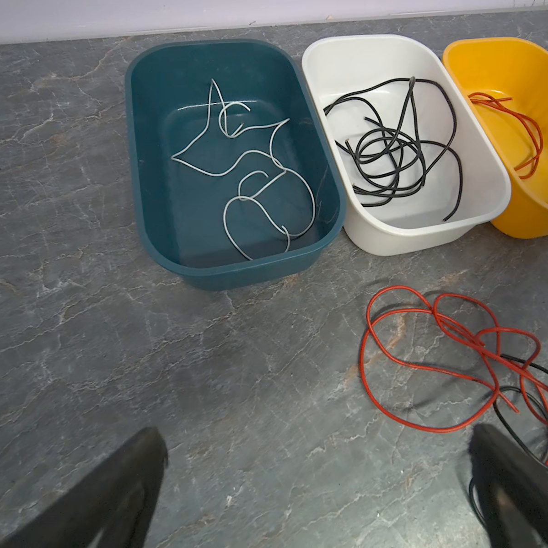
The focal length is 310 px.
Which way is the white bin @ x=403, y=238 from the gripper, left or right? Tell me briefly. Right, judging by the image.
fingertips to the yellow bin @ x=532, y=228 under 0.26 metres? No.
Along the gripper's axis, how far is the white bin @ x=403, y=238 ahead of the jaws? Tell me briefly. About 0.186 metres along the axis.
